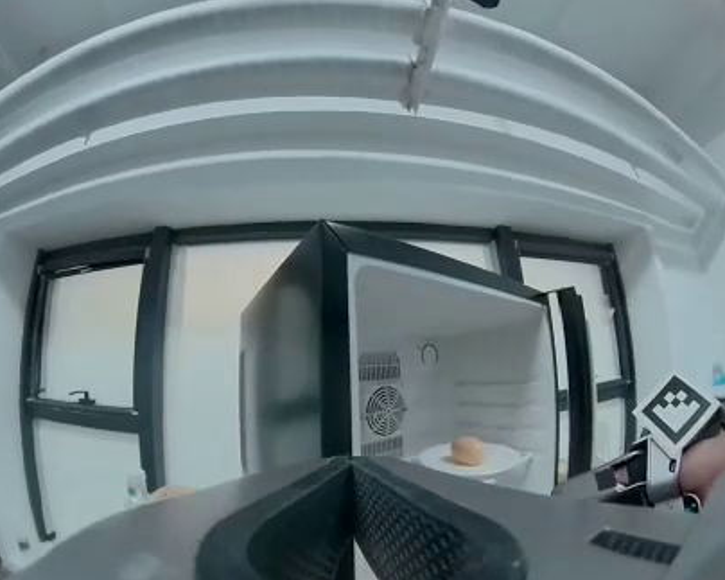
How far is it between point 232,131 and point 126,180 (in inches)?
19.06

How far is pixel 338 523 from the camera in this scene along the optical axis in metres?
0.083

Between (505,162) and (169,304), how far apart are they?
1636 millimetres

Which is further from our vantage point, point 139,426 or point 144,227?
point 144,227

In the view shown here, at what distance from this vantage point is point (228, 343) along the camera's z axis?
1.049 meters

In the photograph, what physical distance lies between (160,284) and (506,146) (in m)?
1.632

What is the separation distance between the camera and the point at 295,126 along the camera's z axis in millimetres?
956

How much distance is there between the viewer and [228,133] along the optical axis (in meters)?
0.927

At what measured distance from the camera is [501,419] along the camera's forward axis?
41.6 centimetres

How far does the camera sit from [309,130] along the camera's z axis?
98.1cm

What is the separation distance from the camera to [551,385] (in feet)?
1.201

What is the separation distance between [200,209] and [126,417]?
96.6 centimetres

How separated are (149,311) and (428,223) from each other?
4.368ft

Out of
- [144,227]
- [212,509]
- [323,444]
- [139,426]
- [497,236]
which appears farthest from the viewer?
[497,236]

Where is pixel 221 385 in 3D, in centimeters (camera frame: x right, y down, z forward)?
(-58.6, 38.7, 99.4)

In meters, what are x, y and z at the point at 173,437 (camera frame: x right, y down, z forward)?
(-0.808, 0.611, 0.894)

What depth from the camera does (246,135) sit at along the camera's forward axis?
947mm

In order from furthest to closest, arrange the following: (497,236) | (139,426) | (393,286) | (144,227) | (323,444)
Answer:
(497,236)
(144,227)
(139,426)
(393,286)
(323,444)

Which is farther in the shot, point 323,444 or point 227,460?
point 227,460

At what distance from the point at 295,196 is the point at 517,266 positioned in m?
1.096

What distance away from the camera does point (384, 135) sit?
1.040 metres

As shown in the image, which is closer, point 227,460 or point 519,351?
point 519,351

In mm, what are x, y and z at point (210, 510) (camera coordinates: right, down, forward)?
(-44, 63, 56)
